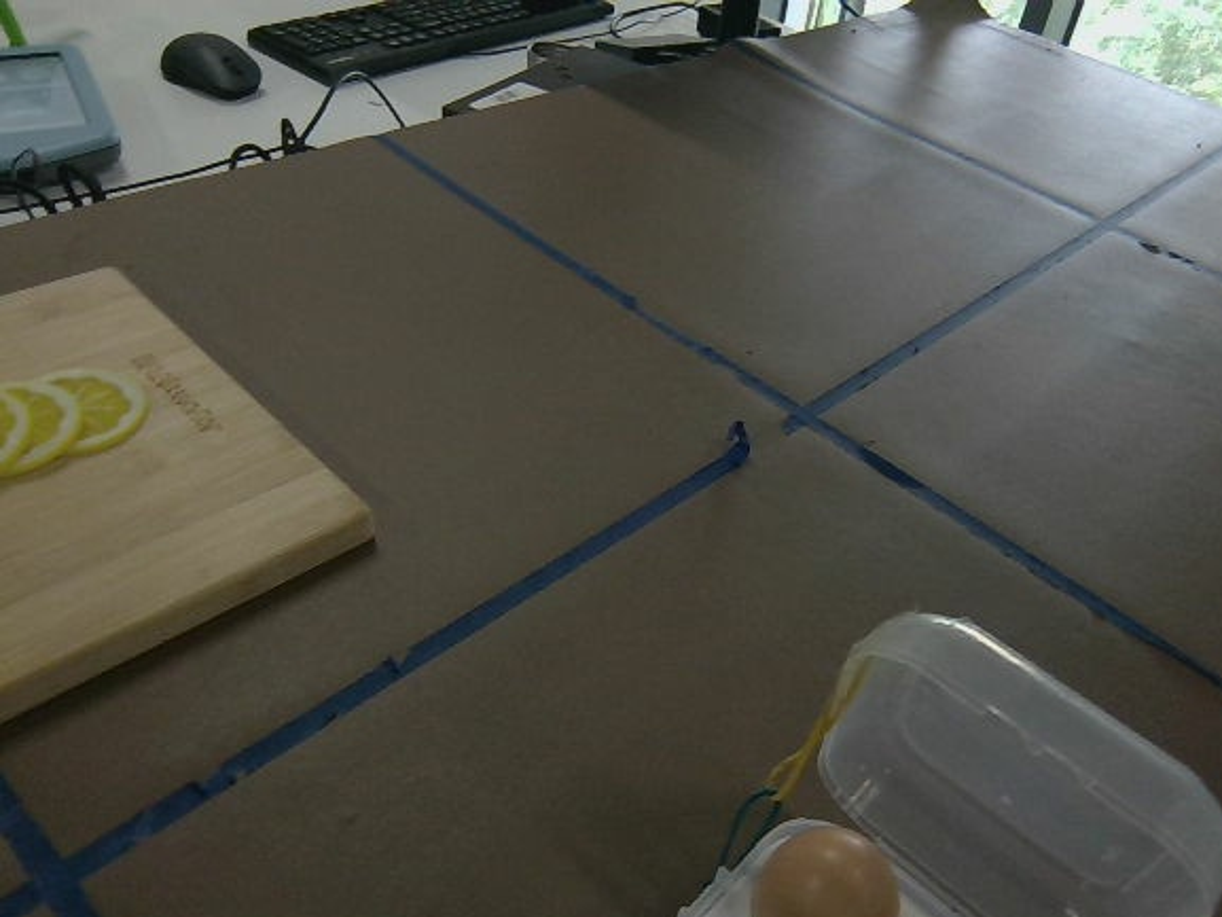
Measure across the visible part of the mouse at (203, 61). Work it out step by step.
Physical size ≈ 9.7 cm
Edges: (166, 48), (261, 83)
Size in pixels = √((261 - 166)² + (83 - 48)²) = 101 px
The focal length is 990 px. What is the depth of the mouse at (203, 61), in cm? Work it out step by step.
Depth = focal length · physical size / size in pixels = 990 · 9.7 / 101 = 95.1 cm
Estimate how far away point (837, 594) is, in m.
0.449
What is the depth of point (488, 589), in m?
0.422
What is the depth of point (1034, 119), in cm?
92.7
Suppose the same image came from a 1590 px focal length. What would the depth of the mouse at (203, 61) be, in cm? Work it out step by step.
Depth = focal length · physical size / size in pixels = 1590 · 9.7 / 101 = 152.7 cm
